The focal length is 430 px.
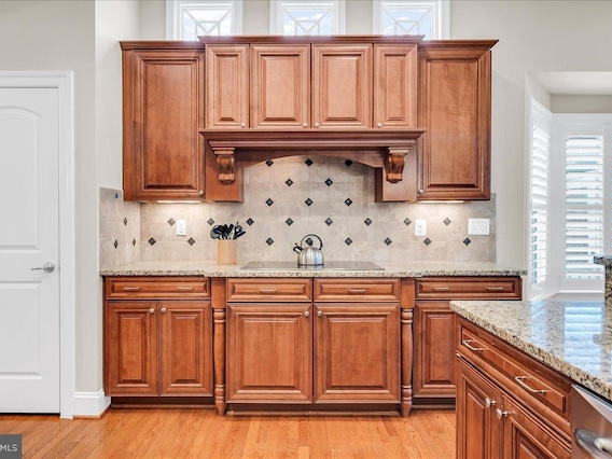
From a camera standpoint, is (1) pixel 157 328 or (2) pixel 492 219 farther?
(2) pixel 492 219

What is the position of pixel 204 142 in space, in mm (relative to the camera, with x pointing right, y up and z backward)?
(-725, 617, -3048)

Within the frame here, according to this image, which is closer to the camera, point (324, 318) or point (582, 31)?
point (324, 318)

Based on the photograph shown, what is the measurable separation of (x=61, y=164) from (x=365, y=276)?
2.06m

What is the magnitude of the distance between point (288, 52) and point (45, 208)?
1.90 m

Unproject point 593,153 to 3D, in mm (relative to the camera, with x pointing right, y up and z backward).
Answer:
(2426, 643, -3734)

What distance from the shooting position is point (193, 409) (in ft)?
9.38

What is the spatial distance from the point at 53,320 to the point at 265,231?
158 cm

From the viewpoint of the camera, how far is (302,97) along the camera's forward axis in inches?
118

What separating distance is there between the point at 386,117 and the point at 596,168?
2.06 m

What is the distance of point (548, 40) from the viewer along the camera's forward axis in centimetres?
338

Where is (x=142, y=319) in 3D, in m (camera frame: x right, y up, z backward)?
(-1.07, -0.59, -2.78)

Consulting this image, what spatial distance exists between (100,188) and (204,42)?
123 centimetres

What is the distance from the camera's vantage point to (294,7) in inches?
136

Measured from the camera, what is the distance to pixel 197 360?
110 inches

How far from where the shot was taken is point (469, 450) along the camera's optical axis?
160 cm

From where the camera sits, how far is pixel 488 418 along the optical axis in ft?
4.73

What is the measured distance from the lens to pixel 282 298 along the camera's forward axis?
273 cm

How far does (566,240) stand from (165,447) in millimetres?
3471

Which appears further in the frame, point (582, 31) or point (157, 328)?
point (582, 31)

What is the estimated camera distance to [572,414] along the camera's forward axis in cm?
102
